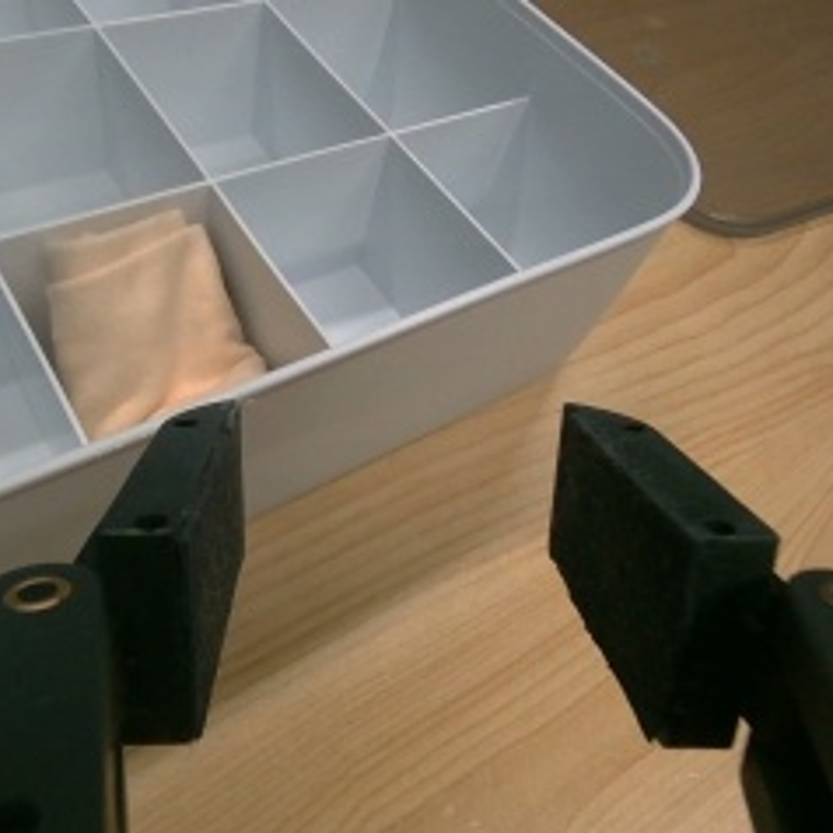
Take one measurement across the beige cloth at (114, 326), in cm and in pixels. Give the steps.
Real size ≈ 4.7 cm
Edges: (57, 350), (219, 284)
Size in the image = √((219 - 57)² + (350 - 284)²) = 175 px
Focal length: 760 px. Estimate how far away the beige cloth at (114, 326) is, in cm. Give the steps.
Distance from the camera = focal length × real size / size in the image = 760 × 4.7 / 175 = 20.4 cm
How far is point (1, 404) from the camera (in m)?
0.219
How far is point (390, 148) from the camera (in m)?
0.232
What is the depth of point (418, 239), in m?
0.237
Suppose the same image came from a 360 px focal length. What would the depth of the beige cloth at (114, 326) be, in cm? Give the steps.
Distance from the camera = focal length × real size / size in the image = 360 × 4.7 / 175 = 9.7 cm
